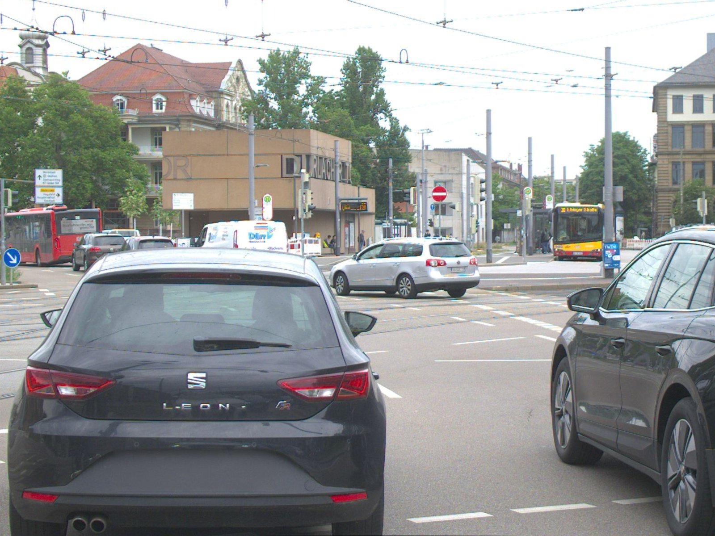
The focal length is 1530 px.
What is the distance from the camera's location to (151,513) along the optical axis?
245 inches

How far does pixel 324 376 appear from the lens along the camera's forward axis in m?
6.43

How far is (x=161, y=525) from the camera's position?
20.5 feet

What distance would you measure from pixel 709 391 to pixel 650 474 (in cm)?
129

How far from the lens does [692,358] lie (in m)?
7.79

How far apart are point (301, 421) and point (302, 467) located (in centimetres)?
19

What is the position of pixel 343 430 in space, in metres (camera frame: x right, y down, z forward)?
(-0.06, 0.70, 6.64)

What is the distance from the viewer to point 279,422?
630 cm

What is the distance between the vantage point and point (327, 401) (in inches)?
253

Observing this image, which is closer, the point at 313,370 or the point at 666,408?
the point at 313,370

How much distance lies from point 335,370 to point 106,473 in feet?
3.38

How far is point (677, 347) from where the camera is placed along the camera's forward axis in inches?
323

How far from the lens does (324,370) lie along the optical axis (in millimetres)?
6404

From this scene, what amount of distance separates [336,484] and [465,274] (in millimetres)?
30810

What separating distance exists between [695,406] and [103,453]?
10.4 ft

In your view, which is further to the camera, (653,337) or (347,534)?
(653,337)

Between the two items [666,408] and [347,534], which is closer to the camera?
[347,534]

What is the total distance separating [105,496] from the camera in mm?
6201

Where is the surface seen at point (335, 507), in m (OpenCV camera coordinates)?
(-0.09, 0.98, 6.32)

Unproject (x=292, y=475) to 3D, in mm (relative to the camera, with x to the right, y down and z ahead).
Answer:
(-270, 855, 6365)

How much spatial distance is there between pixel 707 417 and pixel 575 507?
1.55 metres
